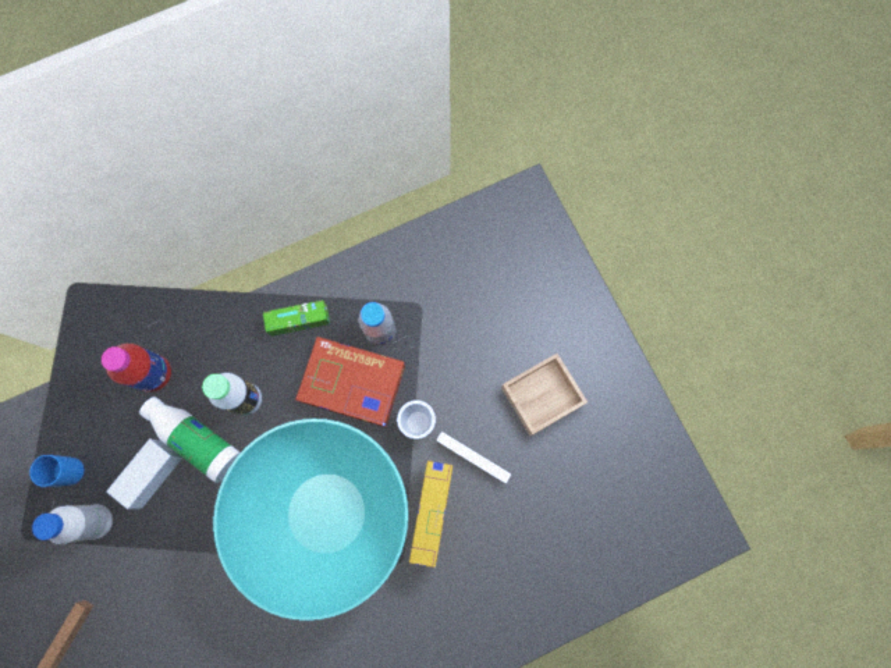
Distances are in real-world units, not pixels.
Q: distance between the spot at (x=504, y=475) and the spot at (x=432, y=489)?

approximately 10.9 cm

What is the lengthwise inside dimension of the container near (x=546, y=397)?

approximately 7.8 cm

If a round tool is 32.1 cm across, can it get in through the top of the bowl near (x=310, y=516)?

no

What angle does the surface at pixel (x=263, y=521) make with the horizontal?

approximately 46 deg

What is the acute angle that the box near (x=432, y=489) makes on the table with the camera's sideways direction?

approximately 80 deg

